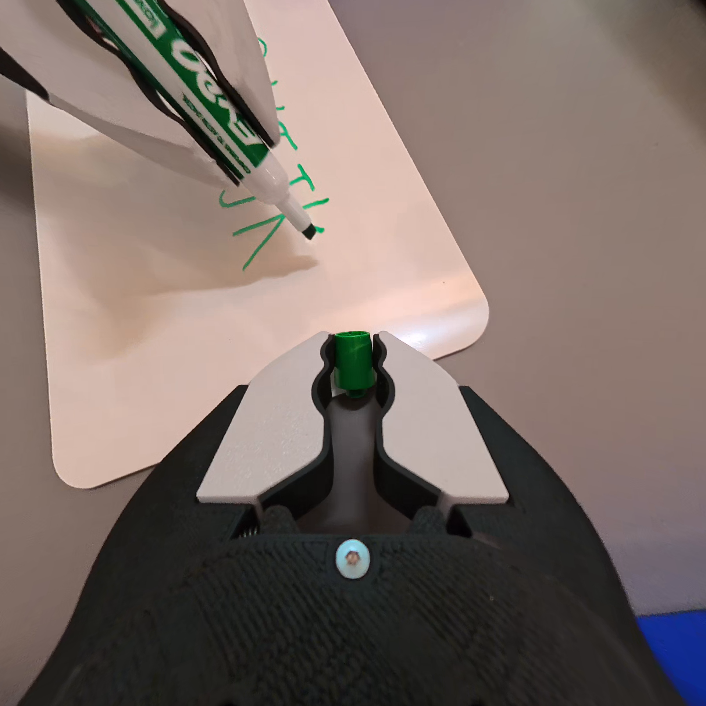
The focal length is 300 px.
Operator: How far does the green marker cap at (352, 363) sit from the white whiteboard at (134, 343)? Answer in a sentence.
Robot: The real-world distance between the white whiteboard at (134, 343) and the green marker cap at (352, 363) is approximately 12.4cm.
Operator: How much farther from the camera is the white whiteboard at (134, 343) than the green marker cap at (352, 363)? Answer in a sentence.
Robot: How much farther the white whiteboard at (134, 343) is than the green marker cap at (352, 363) from the camera: 3.6cm.
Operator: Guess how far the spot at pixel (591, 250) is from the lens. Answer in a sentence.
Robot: The depth of the spot at pixel (591, 250) is 15.3cm.
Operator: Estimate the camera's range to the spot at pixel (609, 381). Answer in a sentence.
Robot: From the lens, the spot at pixel (609, 381) is about 13.7cm away.
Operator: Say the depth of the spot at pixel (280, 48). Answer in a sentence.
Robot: The spot at pixel (280, 48) is at a depth of 20.9cm.
